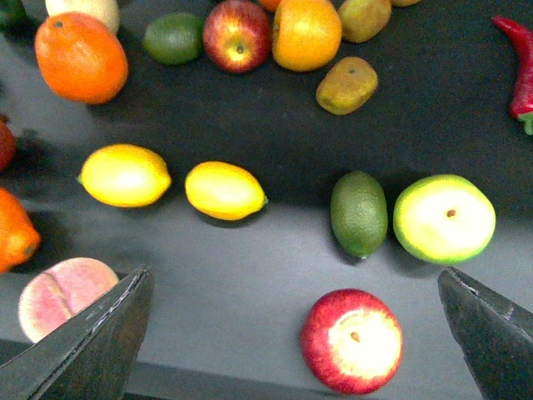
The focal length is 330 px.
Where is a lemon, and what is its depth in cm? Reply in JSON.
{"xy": [125, 175], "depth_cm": 32.0}
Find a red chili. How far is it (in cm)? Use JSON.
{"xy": [520, 37], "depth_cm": 39.6}
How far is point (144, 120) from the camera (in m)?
0.399
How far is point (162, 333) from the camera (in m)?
0.320
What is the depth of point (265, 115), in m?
0.391
